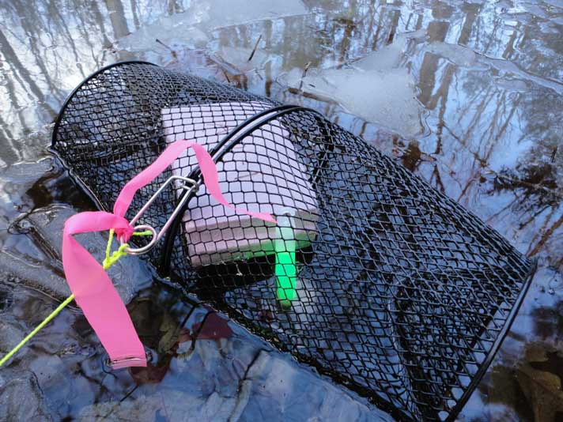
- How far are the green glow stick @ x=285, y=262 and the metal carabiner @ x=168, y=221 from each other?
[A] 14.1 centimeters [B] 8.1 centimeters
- A
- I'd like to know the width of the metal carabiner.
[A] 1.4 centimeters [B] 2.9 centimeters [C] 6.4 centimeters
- B
